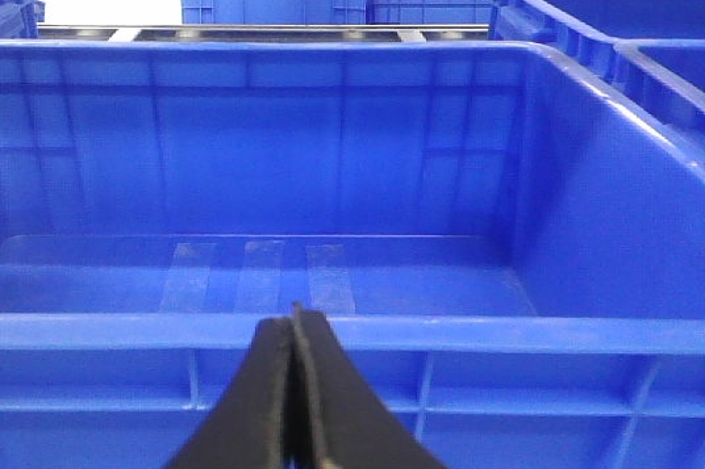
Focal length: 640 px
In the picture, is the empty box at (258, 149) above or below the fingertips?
above
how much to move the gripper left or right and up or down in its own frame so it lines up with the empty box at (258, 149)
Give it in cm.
left 1.8 cm / down 6.5 cm
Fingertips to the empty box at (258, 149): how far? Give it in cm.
35.1 cm
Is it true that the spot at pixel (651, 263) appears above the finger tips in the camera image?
yes
